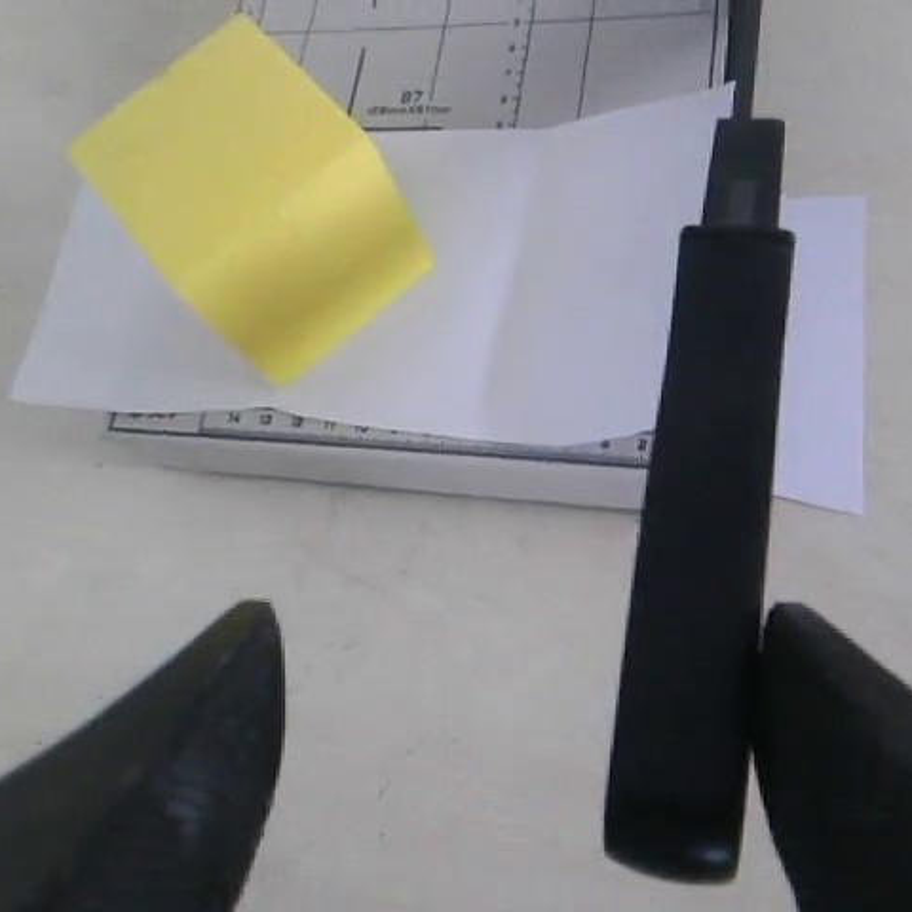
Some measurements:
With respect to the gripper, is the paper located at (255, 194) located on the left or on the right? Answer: left
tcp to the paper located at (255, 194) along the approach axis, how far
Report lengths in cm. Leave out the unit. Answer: 13.1
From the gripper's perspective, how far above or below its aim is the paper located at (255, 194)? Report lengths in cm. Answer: up by 4.5
